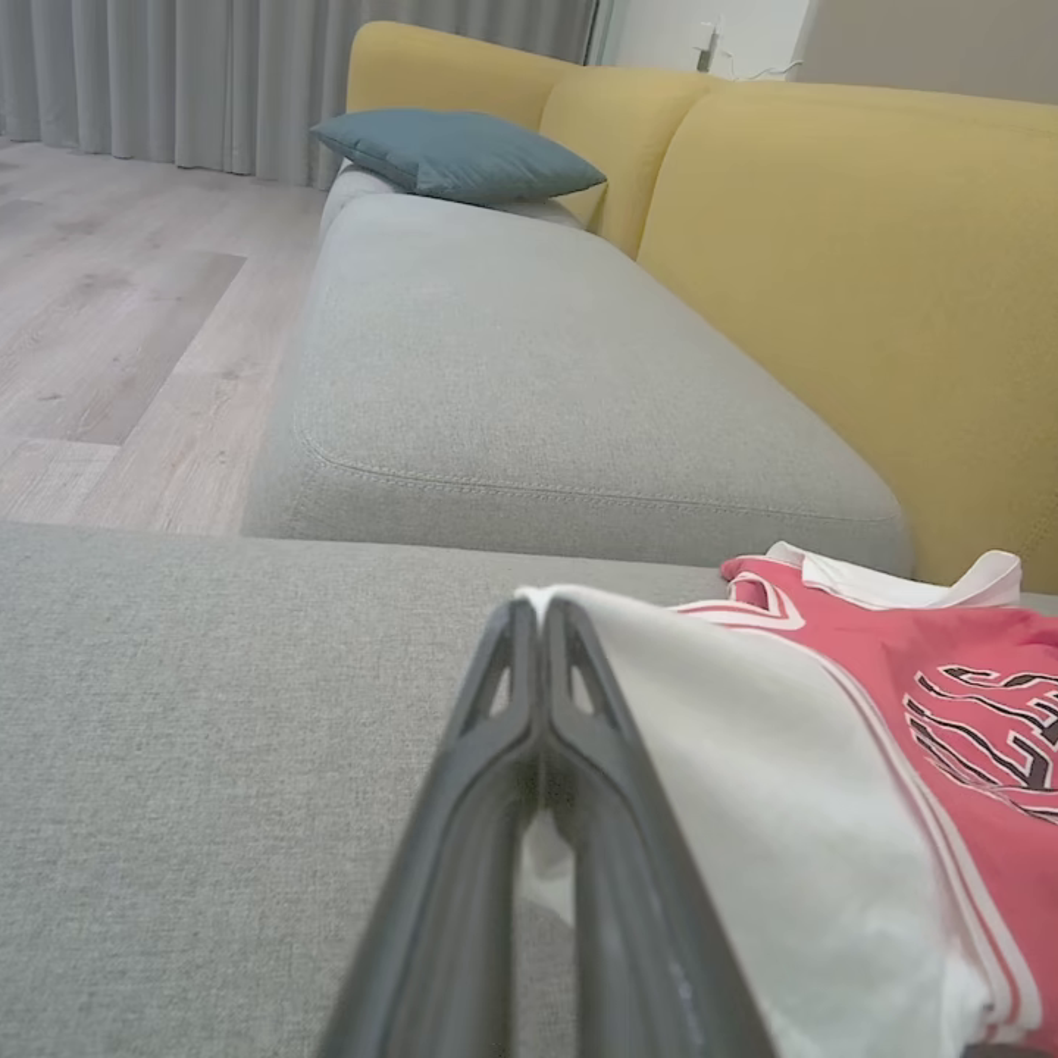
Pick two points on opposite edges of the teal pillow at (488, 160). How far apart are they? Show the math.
Real span ≈ 65.3 cm
Opposite edges: (313, 131), (604, 180)
Span in the image = sqrt((604 - 313)^2 + (180 - 131)^2) = 295 px
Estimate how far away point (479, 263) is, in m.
0.924
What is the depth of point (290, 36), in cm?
287.7
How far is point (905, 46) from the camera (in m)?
1.206
